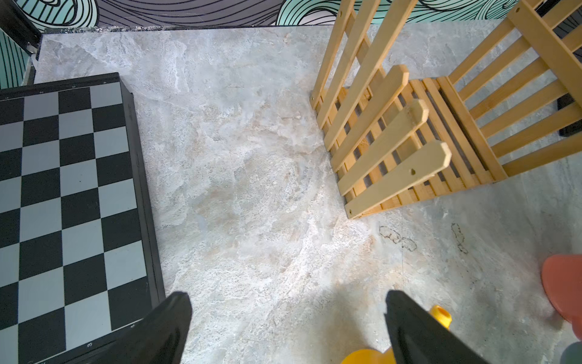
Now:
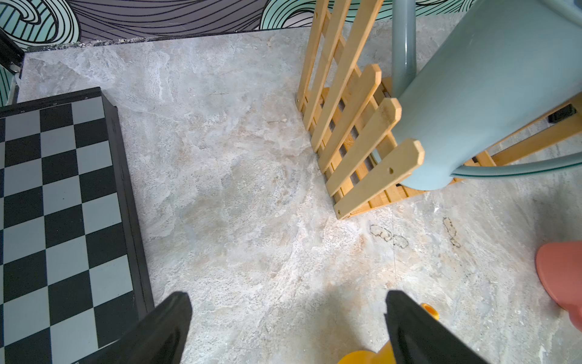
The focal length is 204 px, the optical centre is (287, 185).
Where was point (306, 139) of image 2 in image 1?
[320, 137]
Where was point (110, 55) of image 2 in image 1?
[127, 41]
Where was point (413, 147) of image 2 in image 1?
[440, 149]
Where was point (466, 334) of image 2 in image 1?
[470, 339]
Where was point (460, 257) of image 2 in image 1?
[467, 263]
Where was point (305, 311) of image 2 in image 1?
[313, 307]
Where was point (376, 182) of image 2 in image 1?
[395, 183]
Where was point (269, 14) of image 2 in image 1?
[286, 10]
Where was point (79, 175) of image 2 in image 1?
[96, 158]
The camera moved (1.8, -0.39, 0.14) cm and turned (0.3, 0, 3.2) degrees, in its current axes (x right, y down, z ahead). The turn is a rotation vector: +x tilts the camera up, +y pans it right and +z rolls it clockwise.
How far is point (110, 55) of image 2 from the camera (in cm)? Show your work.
Same point in image 1: (127, 41)
Lens distortion: small, but non-square pixels can throw off triangulation
Estimated depth: about 35.5 cm
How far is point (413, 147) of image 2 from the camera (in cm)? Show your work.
Same point in image 1: (440, 149)
Lens distortion: small
Corrected for the turn = (440, 149) rotated by (-0.3, 0, -3.2) degrees = (438, 142)
Disparity in x = 438 - 413 = 25 px
Pixels from centre = 438 - 287 = 151 px
Depth = (focal length * move right - pixels from centre * move ahead) / disparity = (204 * 1.8 - 151 * 0.14) / 25 = (367.2 - 21.14) / 25 = 346.06 / 25 = 13.8 cm
